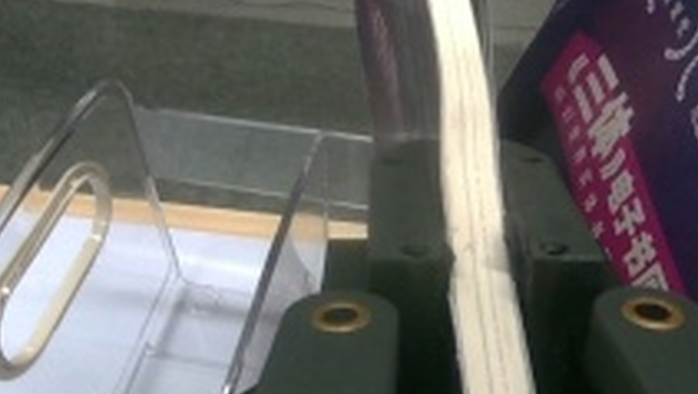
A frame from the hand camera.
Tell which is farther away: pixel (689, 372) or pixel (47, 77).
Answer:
pixel (47, 77)
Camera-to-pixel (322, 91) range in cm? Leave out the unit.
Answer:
148.0
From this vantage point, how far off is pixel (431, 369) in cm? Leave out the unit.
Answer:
8.0
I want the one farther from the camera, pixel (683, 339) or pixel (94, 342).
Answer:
pixel (94, 342)
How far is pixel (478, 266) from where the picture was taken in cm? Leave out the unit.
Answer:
8.0
